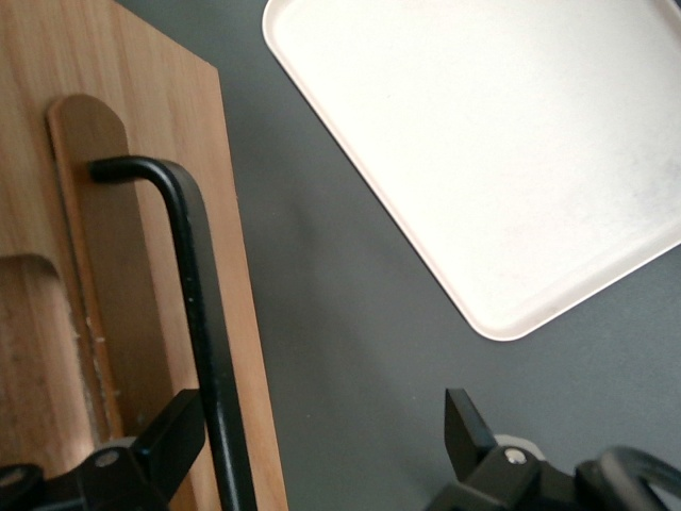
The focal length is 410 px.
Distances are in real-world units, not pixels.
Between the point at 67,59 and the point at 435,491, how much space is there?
45.6 cm

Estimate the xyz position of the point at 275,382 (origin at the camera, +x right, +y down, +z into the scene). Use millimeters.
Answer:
(-75, 135, 435)

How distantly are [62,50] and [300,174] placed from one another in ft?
0.837

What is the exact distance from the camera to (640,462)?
0.097 m

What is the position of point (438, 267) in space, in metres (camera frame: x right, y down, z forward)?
(0.087, 0.011, 0.382)

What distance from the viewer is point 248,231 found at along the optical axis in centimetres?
41.5

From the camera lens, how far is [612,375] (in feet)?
1.205

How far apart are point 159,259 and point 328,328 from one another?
0.257 meters

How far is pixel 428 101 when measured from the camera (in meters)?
0.363

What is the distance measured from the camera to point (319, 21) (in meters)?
0.370

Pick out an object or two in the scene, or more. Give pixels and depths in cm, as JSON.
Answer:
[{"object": "handle bar", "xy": [202, 320], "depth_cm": 13.5}]

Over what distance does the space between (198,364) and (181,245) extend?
0.129ft

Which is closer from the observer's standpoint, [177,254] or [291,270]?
[177,254]

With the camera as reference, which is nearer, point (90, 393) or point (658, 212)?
point (90, 393)

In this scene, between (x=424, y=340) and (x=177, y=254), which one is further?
(x=424, y=340)

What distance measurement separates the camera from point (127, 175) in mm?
140

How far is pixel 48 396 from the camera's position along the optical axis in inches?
5.82

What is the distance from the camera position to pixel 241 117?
0.398 m
